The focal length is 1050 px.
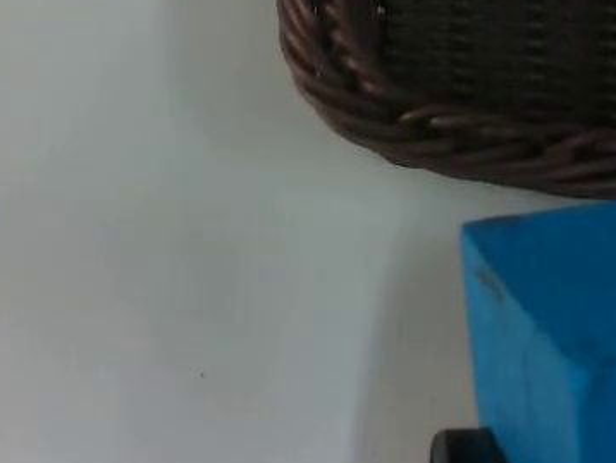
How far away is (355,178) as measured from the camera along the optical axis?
30.3 centimetres

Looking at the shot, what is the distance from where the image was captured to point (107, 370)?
0.27 meters

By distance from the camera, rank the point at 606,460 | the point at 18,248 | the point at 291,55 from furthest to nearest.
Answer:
1. the point at 18,248
2. the point at 291,55
3. the point at 606,460

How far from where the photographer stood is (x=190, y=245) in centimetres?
28.7

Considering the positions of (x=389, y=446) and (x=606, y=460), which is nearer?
(x=606, y=460)

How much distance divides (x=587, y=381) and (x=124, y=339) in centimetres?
21.0

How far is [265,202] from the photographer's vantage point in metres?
0.29

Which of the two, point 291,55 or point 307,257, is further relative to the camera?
point 307,257

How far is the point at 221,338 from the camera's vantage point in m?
0.28

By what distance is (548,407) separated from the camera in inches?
3.41

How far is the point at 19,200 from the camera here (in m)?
0.28

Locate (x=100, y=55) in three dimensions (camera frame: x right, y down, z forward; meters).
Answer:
(-0.058, -0.049, 0.297)

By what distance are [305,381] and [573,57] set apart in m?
0.12

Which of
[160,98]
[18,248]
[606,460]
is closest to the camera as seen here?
[606,460]

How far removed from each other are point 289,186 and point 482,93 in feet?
0.20

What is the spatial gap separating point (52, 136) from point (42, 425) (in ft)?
0.25

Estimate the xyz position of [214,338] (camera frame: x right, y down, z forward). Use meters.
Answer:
(-0.025, 0.028, 0.281)

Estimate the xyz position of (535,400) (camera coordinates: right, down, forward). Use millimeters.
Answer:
(20, 14, 91)

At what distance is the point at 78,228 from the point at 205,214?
0.03m

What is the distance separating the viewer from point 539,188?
0.830 ft

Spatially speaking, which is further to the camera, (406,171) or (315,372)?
(406,171)

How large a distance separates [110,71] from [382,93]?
9.7cm

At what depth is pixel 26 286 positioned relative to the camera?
275 millimetres
